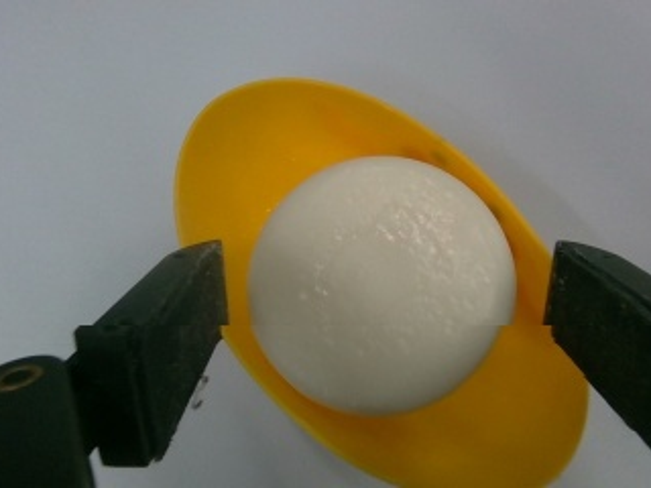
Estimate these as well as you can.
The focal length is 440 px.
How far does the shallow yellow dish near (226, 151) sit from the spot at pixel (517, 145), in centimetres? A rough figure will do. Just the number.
11
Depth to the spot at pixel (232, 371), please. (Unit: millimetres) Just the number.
165
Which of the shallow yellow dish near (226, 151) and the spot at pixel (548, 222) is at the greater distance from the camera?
spot at pixel (548, 222)
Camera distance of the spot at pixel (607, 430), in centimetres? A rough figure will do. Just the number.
14
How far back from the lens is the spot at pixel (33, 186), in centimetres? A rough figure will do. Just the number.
20
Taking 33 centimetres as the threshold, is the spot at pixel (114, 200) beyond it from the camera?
No.
